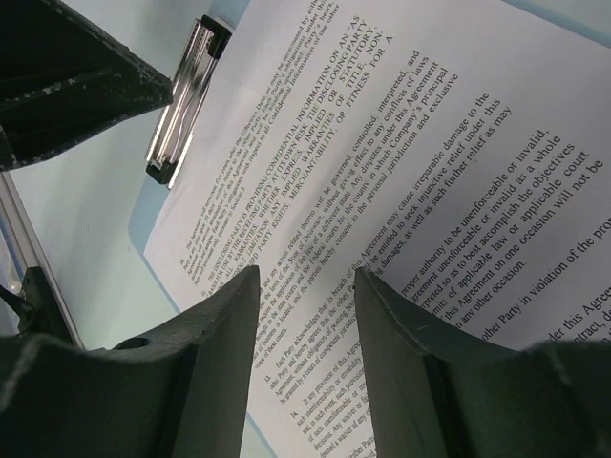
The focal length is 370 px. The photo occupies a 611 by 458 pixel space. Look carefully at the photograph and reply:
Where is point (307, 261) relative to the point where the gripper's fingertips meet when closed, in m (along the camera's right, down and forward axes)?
(0.000, -0.004, 0.016)

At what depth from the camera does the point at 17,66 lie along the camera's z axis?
0.131 m

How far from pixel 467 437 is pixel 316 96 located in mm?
137

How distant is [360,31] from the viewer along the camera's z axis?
0.143m

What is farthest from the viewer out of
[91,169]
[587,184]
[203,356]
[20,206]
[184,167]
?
[20,206]

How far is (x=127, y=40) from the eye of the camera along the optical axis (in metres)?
0.257

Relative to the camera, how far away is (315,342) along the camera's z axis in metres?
0.165

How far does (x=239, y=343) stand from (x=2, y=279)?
46.9 centimetres

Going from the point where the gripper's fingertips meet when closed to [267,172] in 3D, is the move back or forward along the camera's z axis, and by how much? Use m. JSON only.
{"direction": "forward", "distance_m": 0.026}

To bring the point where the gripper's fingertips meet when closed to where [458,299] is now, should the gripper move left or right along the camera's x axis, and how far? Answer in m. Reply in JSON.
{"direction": "right", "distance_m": 0.052}

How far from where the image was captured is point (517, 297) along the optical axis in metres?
0.116

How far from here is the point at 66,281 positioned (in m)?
0.343

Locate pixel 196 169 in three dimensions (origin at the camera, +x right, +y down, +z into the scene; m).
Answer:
(-0.064, -0.035, 0.210)

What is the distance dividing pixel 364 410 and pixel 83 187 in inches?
11.34

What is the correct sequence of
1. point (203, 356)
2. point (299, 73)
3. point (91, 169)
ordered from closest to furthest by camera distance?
point (203, 356) → point (299, 73) → point (91, 169)

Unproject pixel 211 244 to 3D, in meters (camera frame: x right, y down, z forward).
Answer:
(-0.054, 0.007, 0.205)

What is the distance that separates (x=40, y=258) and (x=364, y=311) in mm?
387

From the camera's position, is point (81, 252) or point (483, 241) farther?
point (81, 252)

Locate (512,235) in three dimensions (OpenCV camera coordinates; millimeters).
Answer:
(63, 1, 116)

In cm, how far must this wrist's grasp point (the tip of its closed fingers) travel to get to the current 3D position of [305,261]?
1.7

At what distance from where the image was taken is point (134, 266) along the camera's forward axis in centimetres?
26.1

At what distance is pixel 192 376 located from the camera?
65 millimetres

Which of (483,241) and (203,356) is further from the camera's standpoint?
(483,241)

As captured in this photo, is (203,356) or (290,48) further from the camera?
(290,48)

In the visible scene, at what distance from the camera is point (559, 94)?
0.350ft

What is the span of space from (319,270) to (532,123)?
0.095 m

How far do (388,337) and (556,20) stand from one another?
0.336 ft
